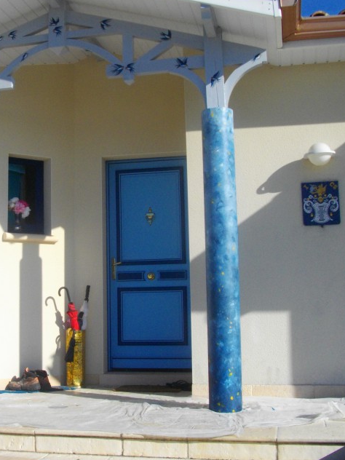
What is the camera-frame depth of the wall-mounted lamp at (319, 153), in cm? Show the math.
Opposite edges: (327, 144), (312, 164)
Actual span parallel to the image plane ≈ 22.5 cm
Span in the image = √((327 − 312)² + (164 − 144)²) = 25 px
Focal length ≈ 670 px
Depth = focal length × actual span / span in the image = 670 × 22.5 / 25 = 603.0 cm
